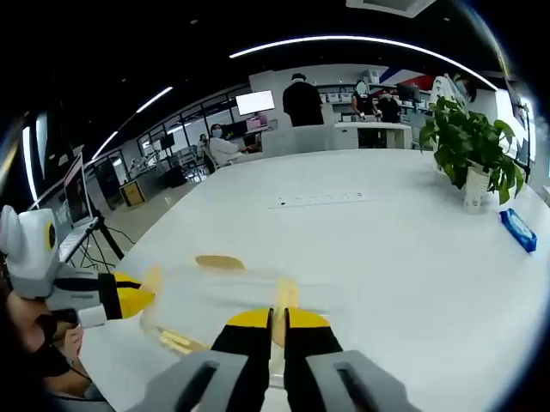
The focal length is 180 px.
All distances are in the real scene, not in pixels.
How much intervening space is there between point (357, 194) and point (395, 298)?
0.321 meters

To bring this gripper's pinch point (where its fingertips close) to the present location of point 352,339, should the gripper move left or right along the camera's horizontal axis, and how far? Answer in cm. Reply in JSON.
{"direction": "right", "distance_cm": 7.9}

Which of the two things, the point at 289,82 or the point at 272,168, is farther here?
the point at 289,82

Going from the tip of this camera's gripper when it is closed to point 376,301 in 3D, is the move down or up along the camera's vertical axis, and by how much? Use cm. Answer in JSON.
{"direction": "down", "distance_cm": 5.5}

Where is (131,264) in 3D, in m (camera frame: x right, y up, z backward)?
(-0.417, -0.129, -0.384)

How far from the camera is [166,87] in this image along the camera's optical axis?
2.560 meters

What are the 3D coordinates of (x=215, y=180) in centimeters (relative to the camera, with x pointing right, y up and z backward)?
(-31.3, 20.2, -87.6)

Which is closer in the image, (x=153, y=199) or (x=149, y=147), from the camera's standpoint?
(x=153, y=199)

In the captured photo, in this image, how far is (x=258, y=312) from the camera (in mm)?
95

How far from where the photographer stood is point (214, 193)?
69.9 centimetres

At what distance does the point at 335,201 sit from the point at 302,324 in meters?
0.401

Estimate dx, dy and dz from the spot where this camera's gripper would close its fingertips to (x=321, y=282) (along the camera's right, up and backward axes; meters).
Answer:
(0.056, -0.038, -0.123)

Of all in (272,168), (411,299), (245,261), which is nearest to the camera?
(411,299)

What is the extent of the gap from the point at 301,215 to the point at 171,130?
616.0 centimetres

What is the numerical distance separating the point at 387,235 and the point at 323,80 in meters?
4.892

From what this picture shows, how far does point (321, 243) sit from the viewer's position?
12.78 inches

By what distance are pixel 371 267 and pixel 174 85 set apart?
4.685 m

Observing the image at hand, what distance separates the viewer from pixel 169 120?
4.464 meters

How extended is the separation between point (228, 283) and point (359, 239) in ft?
0.795

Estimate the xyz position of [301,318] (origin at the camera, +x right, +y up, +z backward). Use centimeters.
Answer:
(1.4, -5.6, -9.1)

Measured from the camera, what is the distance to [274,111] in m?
3.997

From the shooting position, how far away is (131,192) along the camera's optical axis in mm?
3479

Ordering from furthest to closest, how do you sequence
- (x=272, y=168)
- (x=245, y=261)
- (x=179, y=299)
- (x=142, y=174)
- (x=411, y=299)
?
(x=142, y=174) > (x=272, y=168) > (x=245, y=261) > (x=179, y=299) > (x=411, y=299)

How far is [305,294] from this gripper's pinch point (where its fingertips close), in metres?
0.127

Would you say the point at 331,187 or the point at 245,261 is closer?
the point at 245,261

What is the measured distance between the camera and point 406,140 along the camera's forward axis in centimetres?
202.9

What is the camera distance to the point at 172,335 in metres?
0.185
